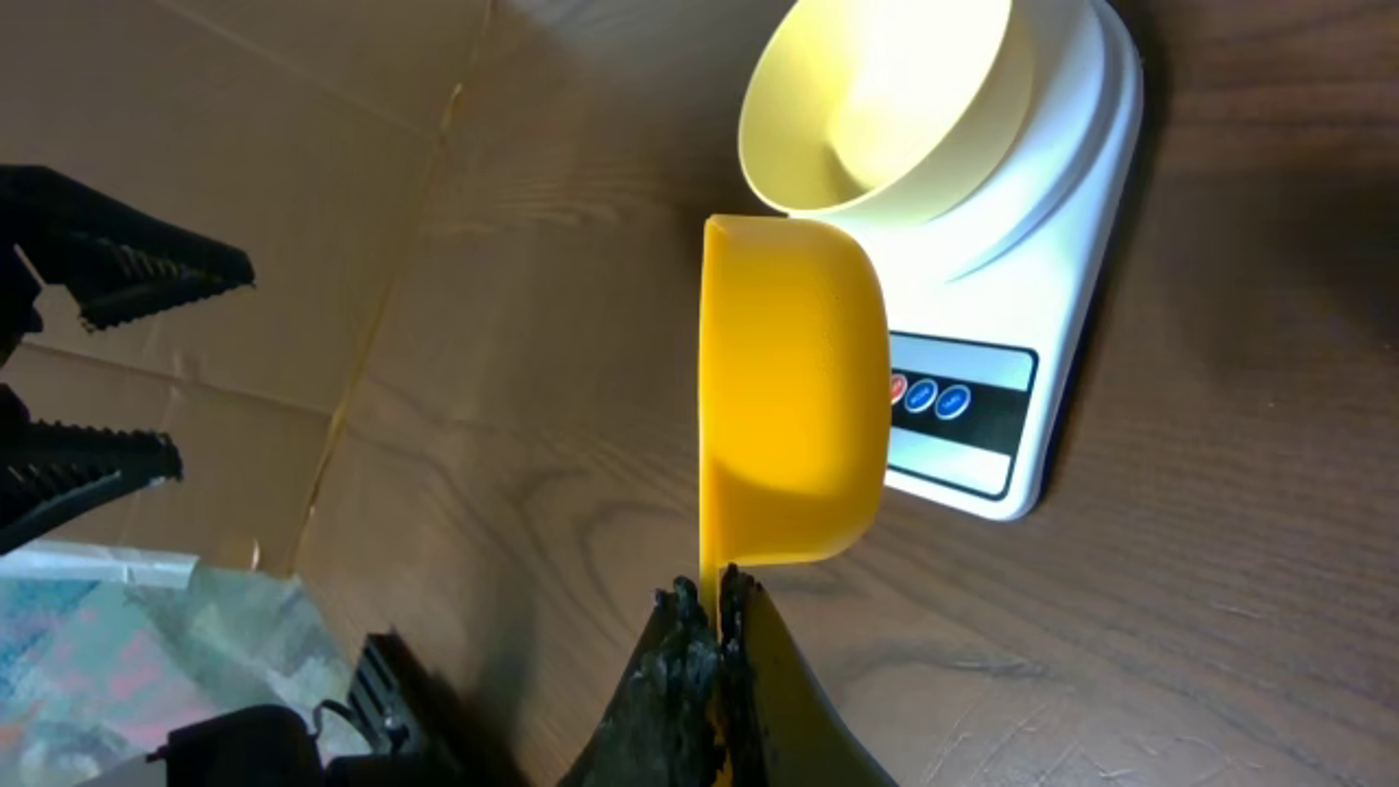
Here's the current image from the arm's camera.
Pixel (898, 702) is 0.0 inches above the table.
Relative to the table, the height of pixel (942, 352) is 0.8 inches.
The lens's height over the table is 10.4 inches.
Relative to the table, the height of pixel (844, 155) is 1.6 inches.
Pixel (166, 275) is 9.8 inches above the table.
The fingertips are 7.6 inches off the table.
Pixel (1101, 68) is 1.4 inches above the table.
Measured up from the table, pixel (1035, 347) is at 0.9 inches.
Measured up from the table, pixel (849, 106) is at 1.9 inches.
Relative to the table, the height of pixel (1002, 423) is 0.7 inches.
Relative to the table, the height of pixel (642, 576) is 0.0 inches.
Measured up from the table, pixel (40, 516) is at 10.2 inches.
